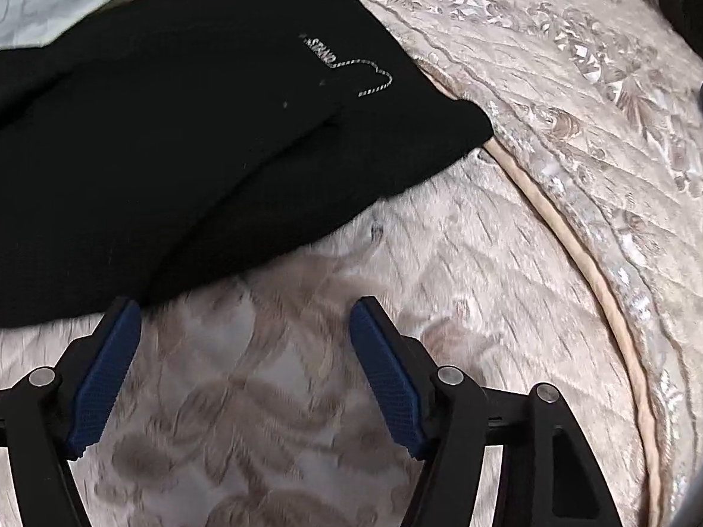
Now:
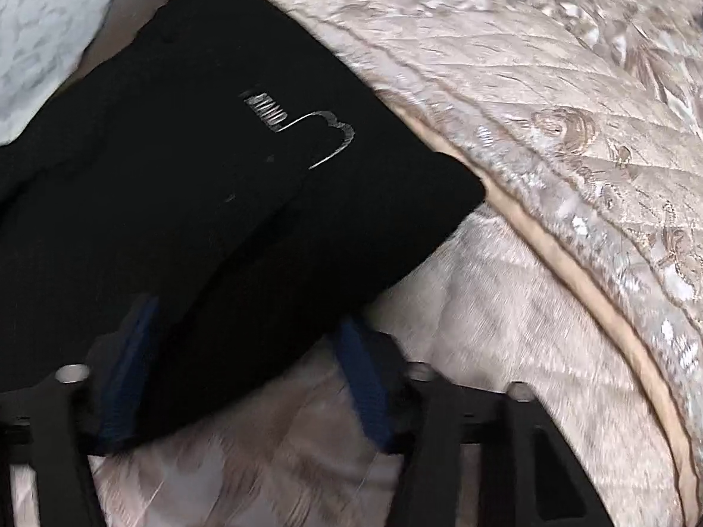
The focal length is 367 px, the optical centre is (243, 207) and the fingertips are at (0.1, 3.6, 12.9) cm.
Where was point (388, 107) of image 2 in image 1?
[421, 71]
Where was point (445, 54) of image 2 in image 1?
[470, 49]
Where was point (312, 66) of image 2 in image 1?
[362, 30]
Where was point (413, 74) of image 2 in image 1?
[443, 55]
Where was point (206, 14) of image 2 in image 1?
out of view
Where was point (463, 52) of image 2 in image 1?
[485, 51]
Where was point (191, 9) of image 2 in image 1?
out of view
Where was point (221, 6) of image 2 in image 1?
out of view
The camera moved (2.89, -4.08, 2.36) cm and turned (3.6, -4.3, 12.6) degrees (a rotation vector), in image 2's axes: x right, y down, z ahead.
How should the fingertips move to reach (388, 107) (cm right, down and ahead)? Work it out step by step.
In image 1: (421, 71)
Lens distortion: too large to triangulate
Depth by eye ≈ 14.8 cm
Right of the camera ≈ 6.4 cm
Down from the camera ≈ -4.4 cm
From the fingertips = (right, down, depth) - fingertips = (6.4, -4.4, 14.8) - (0.1, 3.6, 12.9) = (6.3, -8.0, 1.9) cm
Between the fingers? no
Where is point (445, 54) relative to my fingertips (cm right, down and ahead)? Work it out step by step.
In image 1: (470, 49)
Lens distortion: too large to triangulate
Depth by eye ≈ 15.6 cm
Right of the camera ≈ 10.4 cm
Down from the camera ≈ -7.9 cm
From the fingertips = (right, down, depth) - fingertips = (10.4, -7.9, 15.6) - (0.1, 3.6, 12.9) = (10.3, -11.5, 2.7) cm
Between the fingers? no
